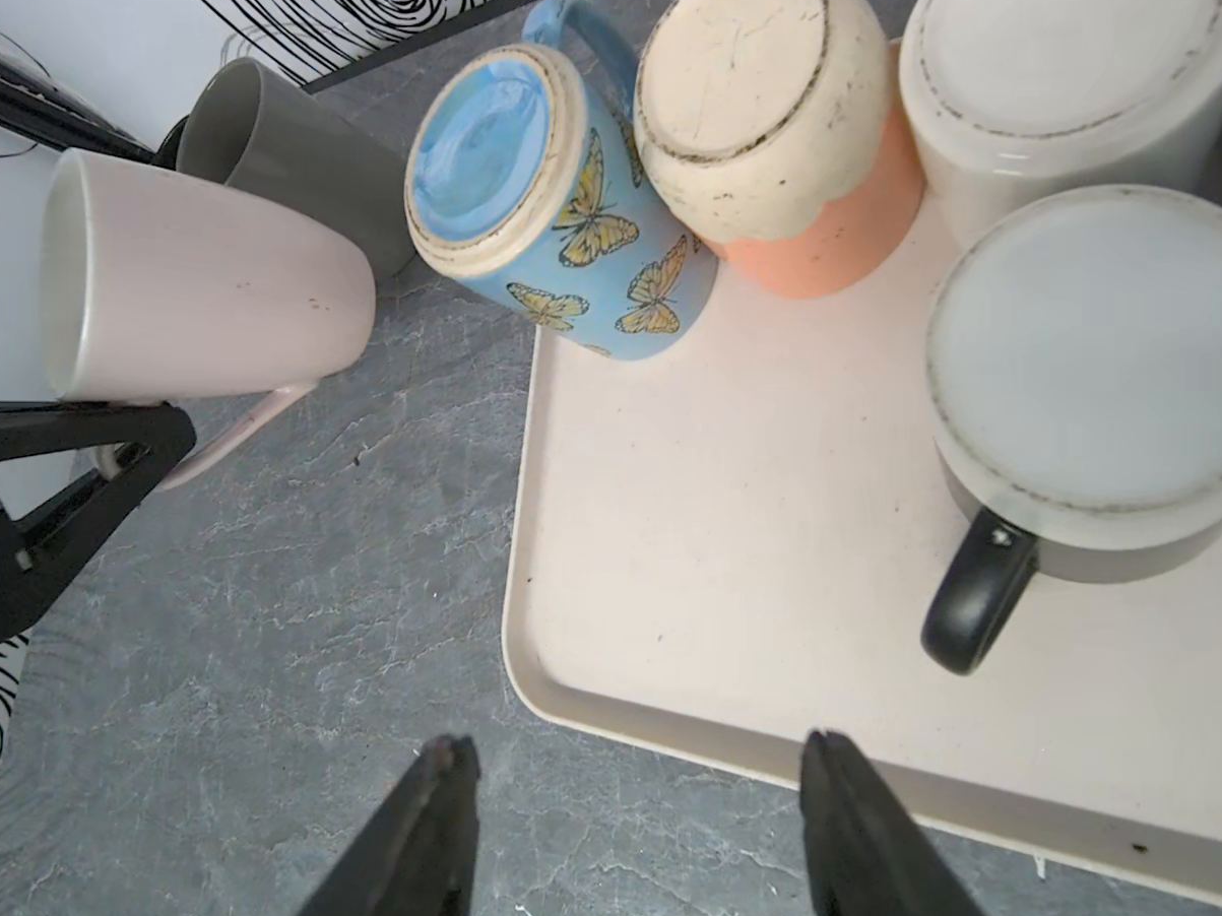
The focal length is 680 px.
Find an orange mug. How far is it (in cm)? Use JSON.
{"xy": [777, 151], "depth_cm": 20.2}
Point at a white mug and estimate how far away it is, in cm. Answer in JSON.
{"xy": [202, 291], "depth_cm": 23.7}
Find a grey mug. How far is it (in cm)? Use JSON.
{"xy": [269, 143], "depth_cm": 34.2}
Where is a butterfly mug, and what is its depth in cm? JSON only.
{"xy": [540, 219], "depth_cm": 22.2}
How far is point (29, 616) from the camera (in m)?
0.223
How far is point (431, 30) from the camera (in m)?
0.514
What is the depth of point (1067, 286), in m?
0.146
